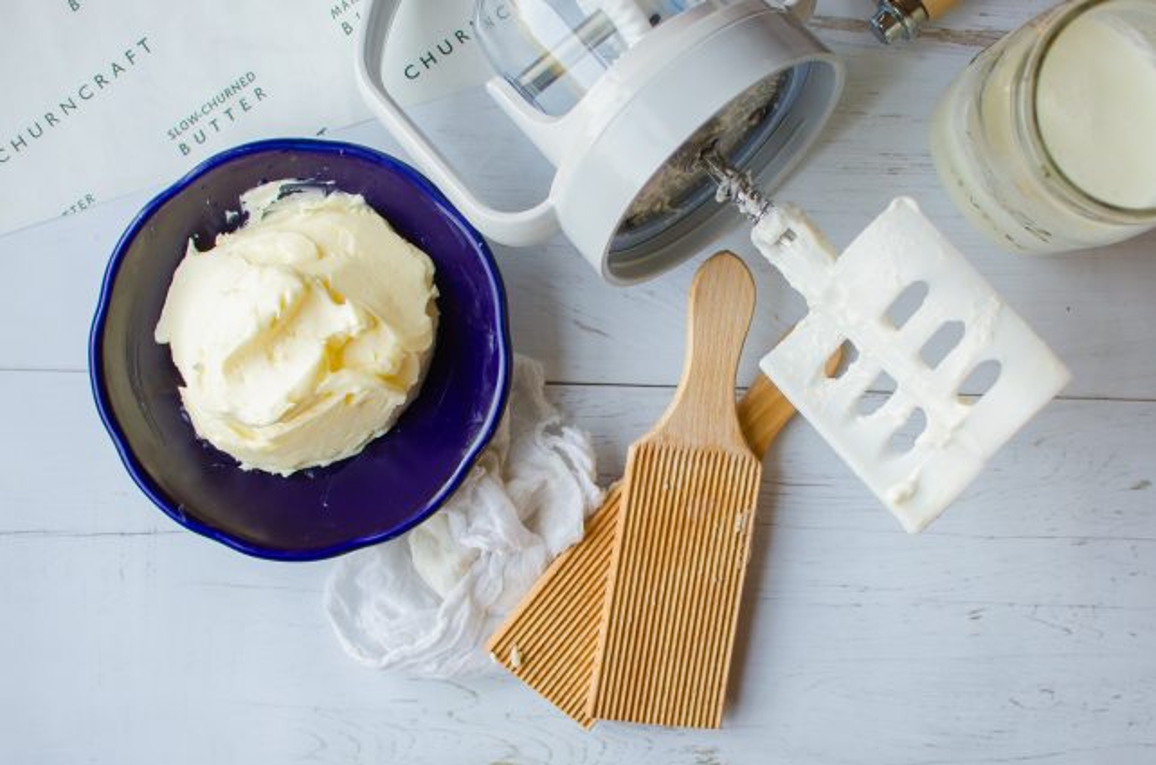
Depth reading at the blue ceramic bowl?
about 0.727 m
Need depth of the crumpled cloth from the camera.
about 0.736 m
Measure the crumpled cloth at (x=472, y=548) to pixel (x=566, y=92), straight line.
about 0.205 m
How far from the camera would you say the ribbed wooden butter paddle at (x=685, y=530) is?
about 0.743 m
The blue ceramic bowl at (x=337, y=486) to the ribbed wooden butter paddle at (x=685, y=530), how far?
about 0.155 m
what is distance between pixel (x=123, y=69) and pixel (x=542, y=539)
about 0.280 m
